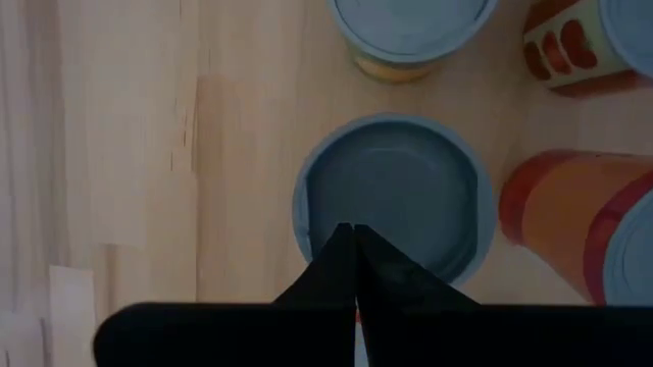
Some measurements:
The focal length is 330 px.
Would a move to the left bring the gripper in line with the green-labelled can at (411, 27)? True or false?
False
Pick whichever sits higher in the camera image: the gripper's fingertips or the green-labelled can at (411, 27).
The green-labelled can at (411, 27) is higher in the camera image.
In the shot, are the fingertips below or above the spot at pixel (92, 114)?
The fingertips appear below the spot at pixel (92, 114) in the shot.
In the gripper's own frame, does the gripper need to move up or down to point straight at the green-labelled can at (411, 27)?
You'd move up.
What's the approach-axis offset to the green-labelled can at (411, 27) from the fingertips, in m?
0.049 m in the pointing direction.
